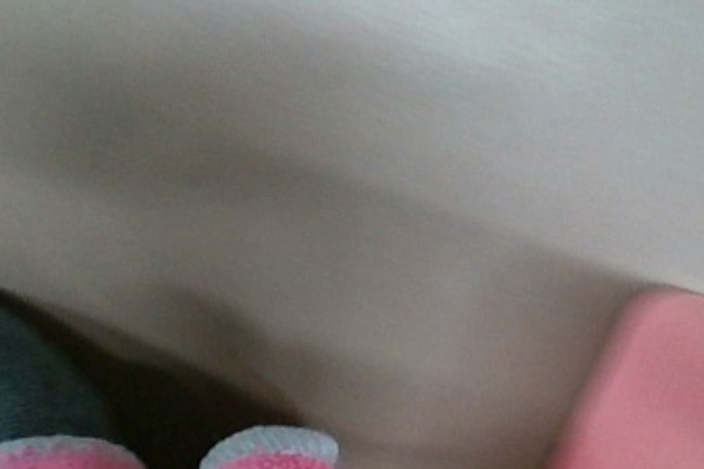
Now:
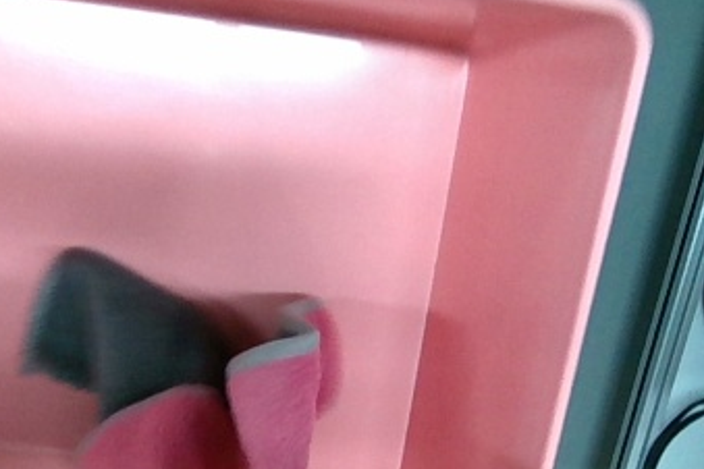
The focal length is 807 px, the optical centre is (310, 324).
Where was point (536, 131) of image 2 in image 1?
out of view
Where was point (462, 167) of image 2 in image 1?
out of view
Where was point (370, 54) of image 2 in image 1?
out of view
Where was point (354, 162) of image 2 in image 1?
out of view
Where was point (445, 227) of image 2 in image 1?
out of view
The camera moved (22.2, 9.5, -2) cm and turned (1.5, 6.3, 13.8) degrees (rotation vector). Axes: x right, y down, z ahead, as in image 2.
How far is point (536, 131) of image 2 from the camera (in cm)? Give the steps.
In image 1: out of view, so can't triangulate
Depth by eye: about 26.4 cm
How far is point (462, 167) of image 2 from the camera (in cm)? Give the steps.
In image 1: out of view, so can't triangulate
Depth by eye: about 31.6 cm
